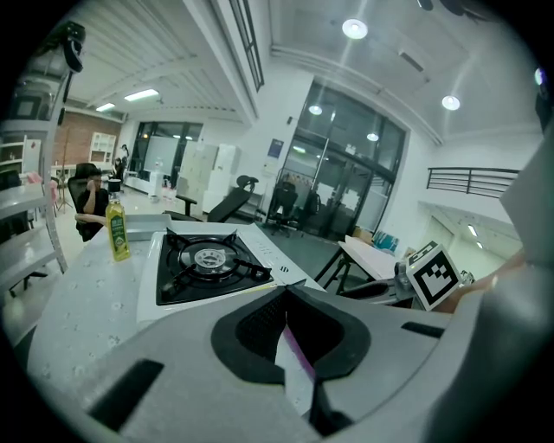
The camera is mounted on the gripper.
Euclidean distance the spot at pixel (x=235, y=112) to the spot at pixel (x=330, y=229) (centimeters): 413
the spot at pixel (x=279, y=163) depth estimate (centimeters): 306
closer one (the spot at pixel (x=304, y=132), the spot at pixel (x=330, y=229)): spot at pixel (x=304, y=132)
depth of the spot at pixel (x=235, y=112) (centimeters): 267
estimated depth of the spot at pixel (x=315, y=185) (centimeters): 341
